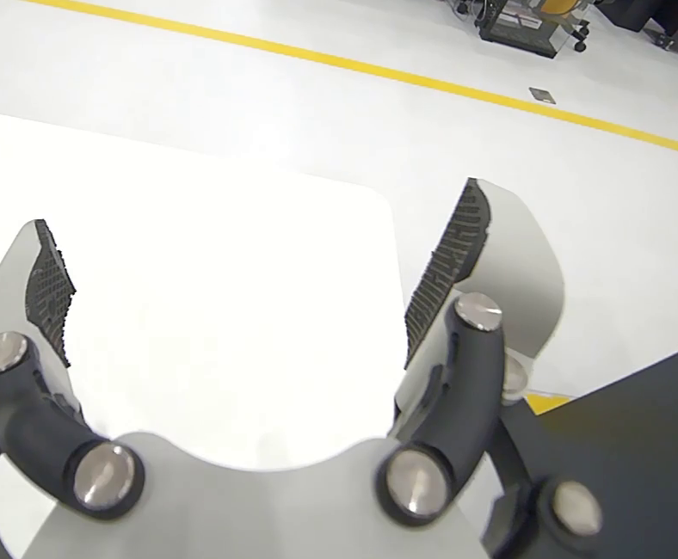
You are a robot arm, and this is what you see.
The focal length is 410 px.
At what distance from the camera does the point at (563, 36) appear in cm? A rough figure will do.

248

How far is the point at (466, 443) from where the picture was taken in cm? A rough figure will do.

7

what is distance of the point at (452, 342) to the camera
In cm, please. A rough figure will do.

9

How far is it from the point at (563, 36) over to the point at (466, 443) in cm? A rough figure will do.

314

